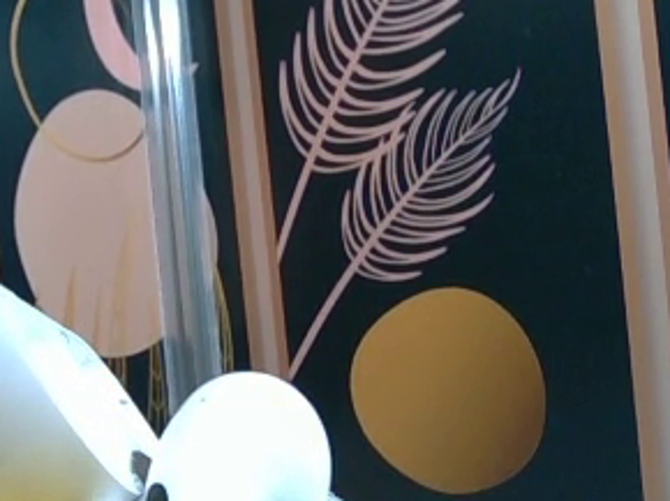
**From this vantage point, how far off is the point @ (15, 444)? No need to be exact.**
6 centimetres

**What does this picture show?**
Glossy white rounded objects and a clear vertical strip appear in front of a dark surface decorated with pink fronds and rounded pink and gold shapes.

**Give an estimate of the distance between the surface at (516, 245) and the point @ (15, 444). No need to be exact.**
74 centimetres

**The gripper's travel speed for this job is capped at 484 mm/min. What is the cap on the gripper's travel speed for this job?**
The travel speed is capped at 484 mm/min.

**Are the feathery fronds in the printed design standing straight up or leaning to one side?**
The fronds are leaning to the right.

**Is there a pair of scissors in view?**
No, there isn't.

